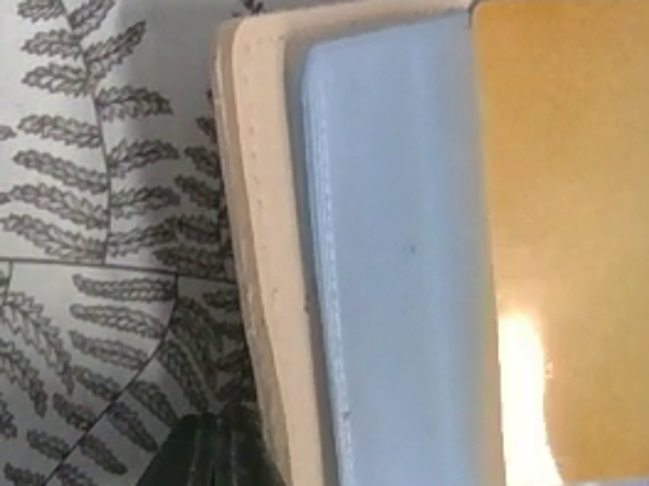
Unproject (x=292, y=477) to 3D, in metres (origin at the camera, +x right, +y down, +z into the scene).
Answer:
(-0.005, 0.032, 0.145)

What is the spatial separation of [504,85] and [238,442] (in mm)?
77

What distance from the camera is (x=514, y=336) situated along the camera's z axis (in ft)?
0.591

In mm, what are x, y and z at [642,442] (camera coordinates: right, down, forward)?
(56, 36, 193)

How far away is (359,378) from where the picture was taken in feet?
0.498

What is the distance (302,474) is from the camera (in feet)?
0.480

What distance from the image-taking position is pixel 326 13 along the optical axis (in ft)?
0.478

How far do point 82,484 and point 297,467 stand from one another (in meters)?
0.030

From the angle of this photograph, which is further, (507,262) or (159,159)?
(507,262)

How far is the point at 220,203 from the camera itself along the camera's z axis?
14.8cm

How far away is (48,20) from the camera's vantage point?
0.127 m

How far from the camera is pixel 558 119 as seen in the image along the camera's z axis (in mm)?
178

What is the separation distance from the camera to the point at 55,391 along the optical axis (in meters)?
0.133

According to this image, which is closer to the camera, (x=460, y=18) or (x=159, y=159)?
(x=159, y=159)

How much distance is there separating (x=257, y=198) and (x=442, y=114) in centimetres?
3.8

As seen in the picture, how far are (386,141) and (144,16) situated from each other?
0.038 metres

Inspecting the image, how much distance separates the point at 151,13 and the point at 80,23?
11mm

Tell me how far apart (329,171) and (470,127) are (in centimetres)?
3.4

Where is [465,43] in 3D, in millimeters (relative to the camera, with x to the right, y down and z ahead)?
(21, -30, 166)

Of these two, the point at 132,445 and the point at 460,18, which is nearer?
the point at 132,445

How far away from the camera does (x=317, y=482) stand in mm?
149
